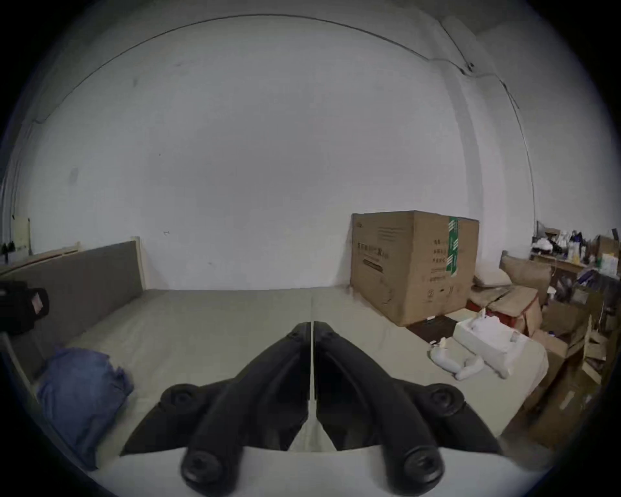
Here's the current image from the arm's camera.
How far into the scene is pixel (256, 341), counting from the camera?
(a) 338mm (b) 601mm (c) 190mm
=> (b)
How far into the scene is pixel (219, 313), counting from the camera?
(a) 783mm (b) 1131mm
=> (a)
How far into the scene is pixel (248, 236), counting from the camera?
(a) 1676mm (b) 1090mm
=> (b)
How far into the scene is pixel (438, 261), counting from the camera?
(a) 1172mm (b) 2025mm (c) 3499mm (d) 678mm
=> (d)
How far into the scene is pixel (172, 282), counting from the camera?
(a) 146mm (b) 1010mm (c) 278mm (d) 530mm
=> (b)
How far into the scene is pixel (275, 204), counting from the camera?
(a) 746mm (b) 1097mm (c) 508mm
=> (b)
